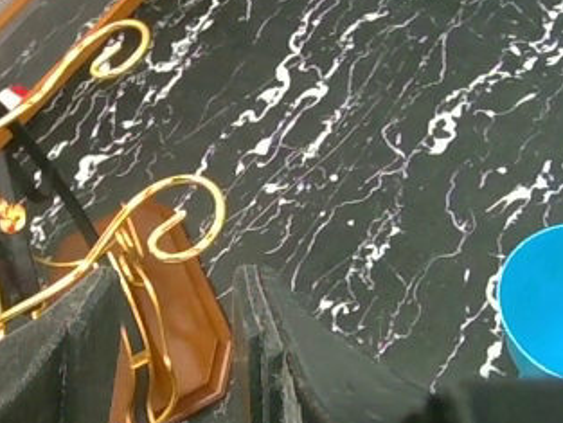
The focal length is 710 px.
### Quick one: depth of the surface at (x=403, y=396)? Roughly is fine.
Maybe 0.08 m.

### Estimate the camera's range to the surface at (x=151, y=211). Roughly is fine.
The surface at (x=151, y=211) sits about 0.65 m away.

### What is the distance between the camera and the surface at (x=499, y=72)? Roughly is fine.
Somewhere near 0.63 m.

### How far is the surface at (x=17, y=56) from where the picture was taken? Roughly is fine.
That's 0.84 m.

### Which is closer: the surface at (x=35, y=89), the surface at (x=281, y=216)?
The surface at (x=281, y=216).

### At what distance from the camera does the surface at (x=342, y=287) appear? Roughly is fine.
Approximately 0.57 m.

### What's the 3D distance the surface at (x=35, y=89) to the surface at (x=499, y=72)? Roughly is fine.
0.48 m or so.

